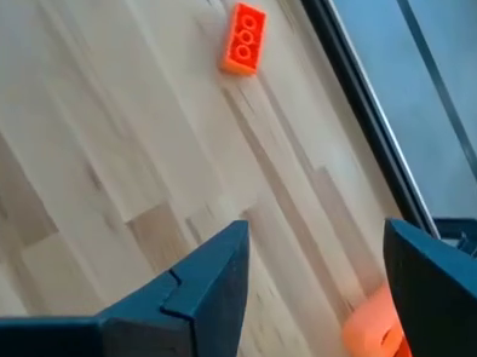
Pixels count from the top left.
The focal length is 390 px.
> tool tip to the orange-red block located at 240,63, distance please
~12.0 inches
